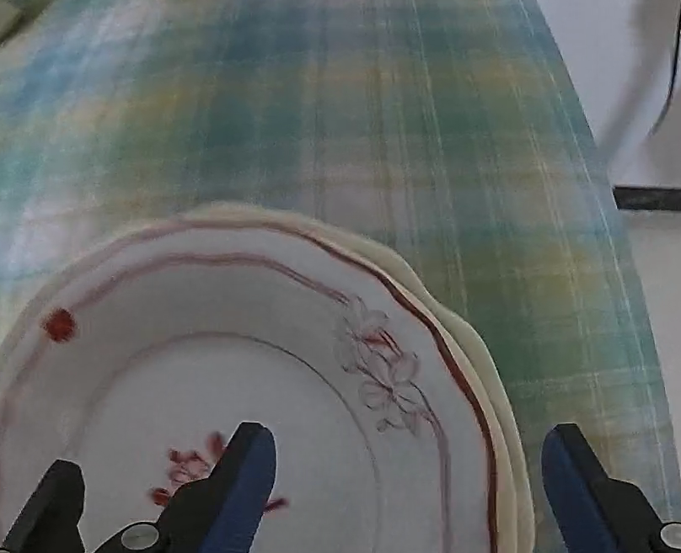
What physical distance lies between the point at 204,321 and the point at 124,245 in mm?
40

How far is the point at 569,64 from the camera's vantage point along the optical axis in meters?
0.690

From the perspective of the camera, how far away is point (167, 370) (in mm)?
176

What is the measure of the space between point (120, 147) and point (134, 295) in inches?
5.38

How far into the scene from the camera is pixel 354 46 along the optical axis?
292mm

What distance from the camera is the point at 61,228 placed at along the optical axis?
248mm

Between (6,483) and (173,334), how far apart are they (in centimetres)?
8.5

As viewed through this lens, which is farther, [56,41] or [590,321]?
[56,41]

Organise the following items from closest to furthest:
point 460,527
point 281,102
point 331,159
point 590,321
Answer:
1. point 460,527
2. point 590,321
3. point 331,159
4. point 281,102

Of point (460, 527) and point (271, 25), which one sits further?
point (271, 25)

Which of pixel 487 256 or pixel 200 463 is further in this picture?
pixel 487 256

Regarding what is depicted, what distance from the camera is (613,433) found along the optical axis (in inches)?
7.06

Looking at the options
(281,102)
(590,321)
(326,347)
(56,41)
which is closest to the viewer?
(326,347)

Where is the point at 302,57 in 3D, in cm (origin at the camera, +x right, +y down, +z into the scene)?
(-2.5, -13.0, 29.0)

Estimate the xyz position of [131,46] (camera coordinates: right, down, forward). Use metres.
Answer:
(-0.148, -0.159, 0.316)

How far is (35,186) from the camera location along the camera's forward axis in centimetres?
26.5

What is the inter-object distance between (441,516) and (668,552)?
76 millimetres

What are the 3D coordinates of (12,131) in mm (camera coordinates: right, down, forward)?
(-224, -98, 291)

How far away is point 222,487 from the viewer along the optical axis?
0.092 m

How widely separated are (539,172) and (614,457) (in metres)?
0.140

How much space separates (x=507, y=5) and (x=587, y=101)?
545 millimetres

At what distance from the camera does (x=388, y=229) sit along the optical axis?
9.05 inches

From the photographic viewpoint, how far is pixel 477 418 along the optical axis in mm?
135
